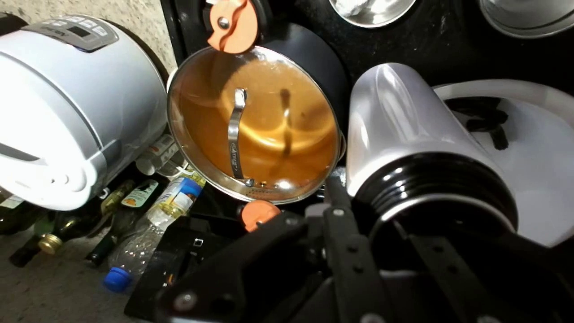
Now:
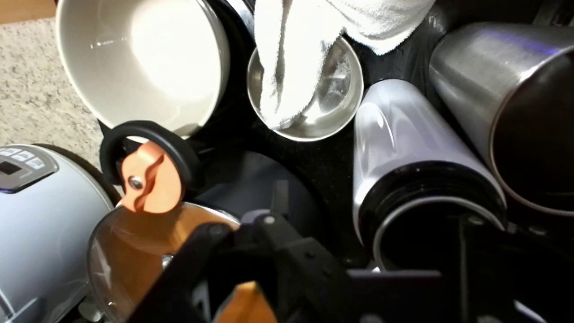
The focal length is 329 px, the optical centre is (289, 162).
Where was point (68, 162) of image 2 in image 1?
[124, 34]
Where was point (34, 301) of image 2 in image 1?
[114, 141]
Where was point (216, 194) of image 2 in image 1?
[276, 45]
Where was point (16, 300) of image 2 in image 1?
[102, 137]
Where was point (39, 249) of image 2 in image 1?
[113, 102]
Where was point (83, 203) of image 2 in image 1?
[140, 71]
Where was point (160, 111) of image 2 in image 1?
out of view
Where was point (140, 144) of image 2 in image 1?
out of view
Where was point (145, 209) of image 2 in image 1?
[225, 49]
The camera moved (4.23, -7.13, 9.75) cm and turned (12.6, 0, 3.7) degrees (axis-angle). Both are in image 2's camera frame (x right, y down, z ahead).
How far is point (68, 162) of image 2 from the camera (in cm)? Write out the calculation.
Same point in image 1: (124, 34)
Lens distortion: small
Corrected for the turn = (124, 34) rotated by (-12.6, 0, -3.7) degrees = (128, 122)
Shift in x = 128 - 68 = 60 px
Pixels from centre = 128 - 289 = -161 px
Depth = (focal length × move right - pixels from centre × move ahead) / shift = (329 × 4.23 - (-161) × 9.75) / 60 = (1391.67 - (-1569.75)) / 60 = 2961.42 / 60 = 49.4 cm
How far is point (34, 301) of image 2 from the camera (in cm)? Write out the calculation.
Same point in image 1: (114, 141)
Lens distortion: small
Corrected for the turn = (114, 141) rotated by (-12.6, 0, -3.7) degrees = (113, 225)
Shift in x = 113 - 34 = 79 px
Pixels from centre = 113 - 289 = -176 px
Depth = (focal length × move right - pixels from centre × move ahead) / shift = (329 × 4.23 - (-176) × 9.75) / 79 = (1391.67 - (-1716)) / 79 = 3107.67 / 79 = 39.3 cm
